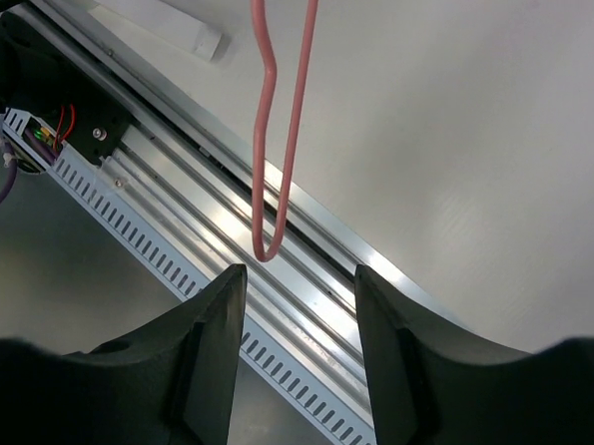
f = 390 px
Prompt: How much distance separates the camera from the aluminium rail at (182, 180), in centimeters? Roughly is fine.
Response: It's 40 centimeters away.

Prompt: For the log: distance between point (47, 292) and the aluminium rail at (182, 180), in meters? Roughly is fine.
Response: About 0.23 meters, straight-line.

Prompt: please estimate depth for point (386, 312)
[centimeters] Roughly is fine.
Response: That's 10 centimeters.

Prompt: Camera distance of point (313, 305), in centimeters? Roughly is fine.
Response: About 37 centimeters from the camera.

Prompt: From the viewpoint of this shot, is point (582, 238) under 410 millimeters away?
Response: yes

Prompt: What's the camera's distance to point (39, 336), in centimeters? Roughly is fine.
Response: 47 centimeters or so.

